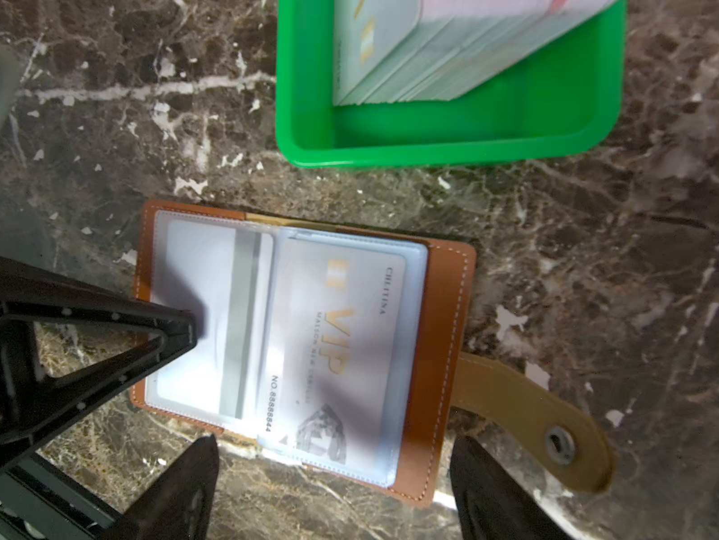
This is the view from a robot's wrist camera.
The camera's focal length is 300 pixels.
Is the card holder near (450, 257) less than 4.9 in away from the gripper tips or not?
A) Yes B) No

A) Yes

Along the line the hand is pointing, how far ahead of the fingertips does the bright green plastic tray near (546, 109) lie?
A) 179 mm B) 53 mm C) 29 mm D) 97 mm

B) 53 mm

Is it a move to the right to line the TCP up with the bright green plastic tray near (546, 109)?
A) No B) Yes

B) Yes

